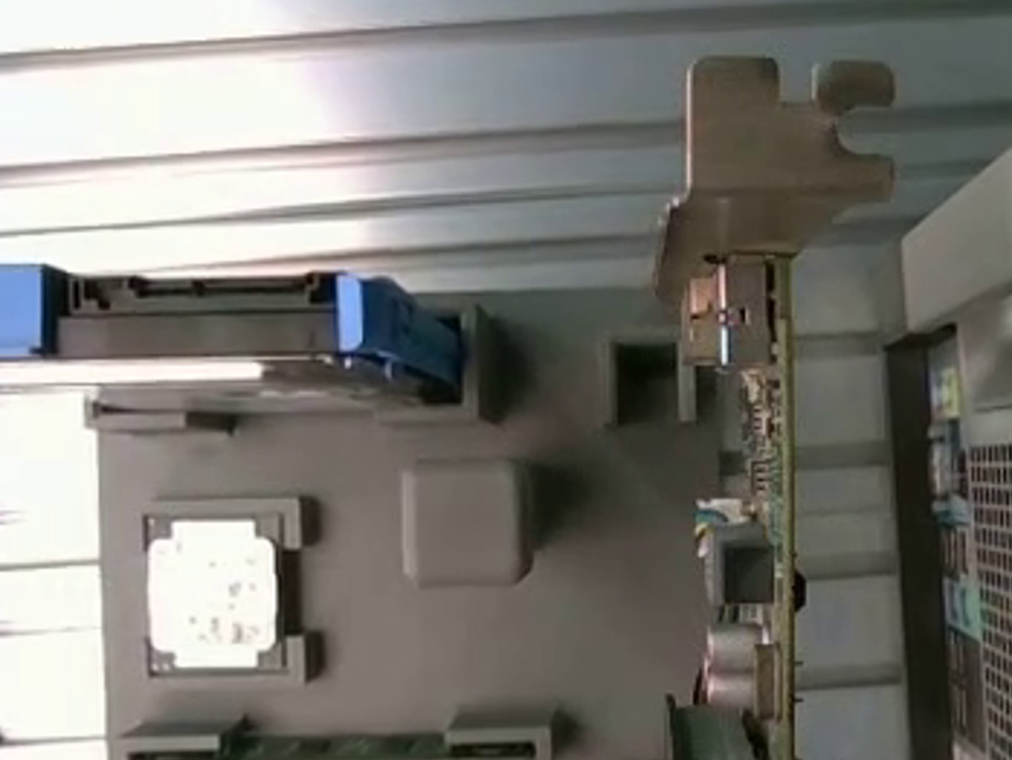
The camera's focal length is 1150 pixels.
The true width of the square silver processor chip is 4.4 centimetres.
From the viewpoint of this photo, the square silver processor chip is 38.9 centimetres away.
